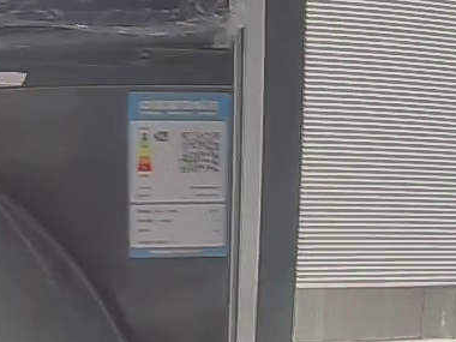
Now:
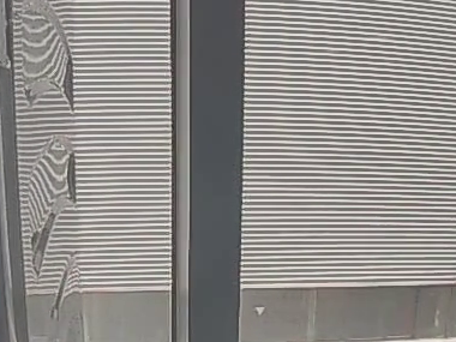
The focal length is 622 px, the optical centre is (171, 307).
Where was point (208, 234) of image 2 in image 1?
[274, 214]
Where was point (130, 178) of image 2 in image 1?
hidden
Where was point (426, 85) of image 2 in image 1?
[444, 96]
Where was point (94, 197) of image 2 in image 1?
hidden
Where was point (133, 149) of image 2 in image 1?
hidden
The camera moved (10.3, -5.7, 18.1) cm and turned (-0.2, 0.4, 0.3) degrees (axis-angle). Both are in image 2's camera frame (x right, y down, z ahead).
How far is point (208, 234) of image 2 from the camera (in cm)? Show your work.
Match in image 1: (274, 214)
Lens distortion: small
Corrected for the turn = (274, 214) rotated by (0.2, -0.4, -0.3) degrees = (269, 211)
Disparity in x = 269 - 208 = 61 px
Pixels from centre = 269 - 171 = 98 px
Depth = (focal length · move right - pixels from centre · move ahead) / disparity = (622 · 10.3 - 98 · 18.1) / 61 = (6406.6 - 1773.8) / 61 = 4632.8 / 61 = 75.9 cm
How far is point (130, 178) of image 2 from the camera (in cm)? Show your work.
Match in image 1: hidden, so can't triangulate
Estimated depth ≈ 85.2 cm
